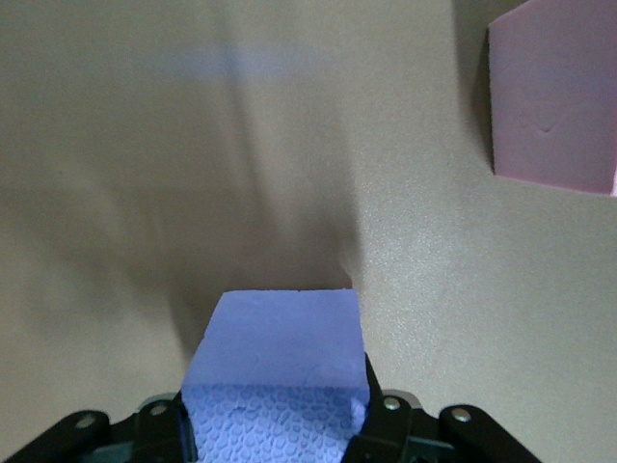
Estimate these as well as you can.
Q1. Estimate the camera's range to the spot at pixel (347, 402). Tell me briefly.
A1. I'd estimate 10.5 centimetres.

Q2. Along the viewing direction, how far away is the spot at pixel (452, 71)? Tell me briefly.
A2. Somewhere near 15.0 centimetres.

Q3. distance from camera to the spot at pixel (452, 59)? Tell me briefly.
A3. It's roughly 14.9 centimetres from the lens.

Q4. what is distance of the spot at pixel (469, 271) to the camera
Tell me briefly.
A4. About 17.3 centimetres from the camera.

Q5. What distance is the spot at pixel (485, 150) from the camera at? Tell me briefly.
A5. About 15.9 centimetres.

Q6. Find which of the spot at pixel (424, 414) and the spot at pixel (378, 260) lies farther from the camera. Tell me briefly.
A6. It's the spot at pixel (378, 260).

